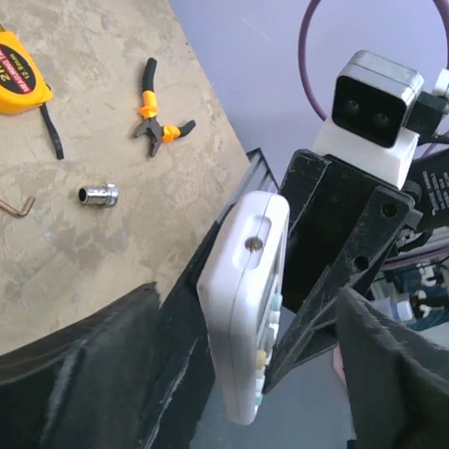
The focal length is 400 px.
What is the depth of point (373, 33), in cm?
64.8
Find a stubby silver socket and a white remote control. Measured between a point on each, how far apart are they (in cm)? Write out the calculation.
Stubby silver socket: at (95, 195), depth ~ 34.9 cm
White remote control: at (238, 284), depth ~ 10.8 cm
Offset across the image ~ 14.9 cm
Depth offset = 34.9 - 10.8 = 24.1 cm
Distance = sqrt(offset across the image**2 + depth offset**2) = sqrt(14.9**2 + 24.1**2) = 28.3 cm
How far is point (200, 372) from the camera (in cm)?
42.6
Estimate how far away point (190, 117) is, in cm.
57.6
